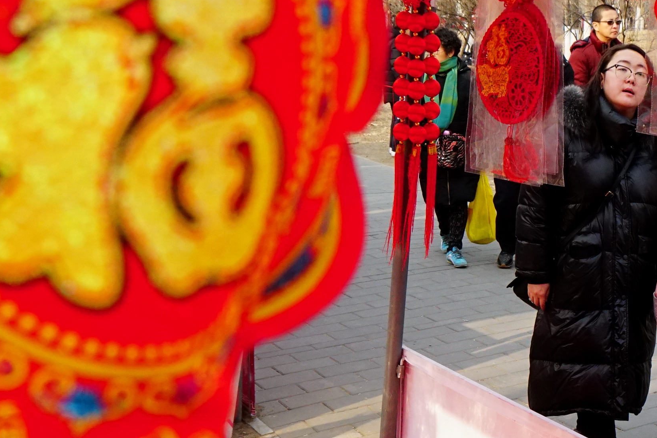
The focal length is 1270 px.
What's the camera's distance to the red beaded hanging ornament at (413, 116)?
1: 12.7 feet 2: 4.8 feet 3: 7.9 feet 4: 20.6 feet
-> 3: 7.9 feet
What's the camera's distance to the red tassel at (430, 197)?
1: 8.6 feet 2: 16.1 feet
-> 1: 8.6 feet
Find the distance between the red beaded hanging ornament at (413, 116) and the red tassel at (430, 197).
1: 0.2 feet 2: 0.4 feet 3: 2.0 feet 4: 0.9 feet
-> 4: 0.9 feet
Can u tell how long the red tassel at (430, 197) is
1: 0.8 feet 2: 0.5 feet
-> 1: 0.8 feet
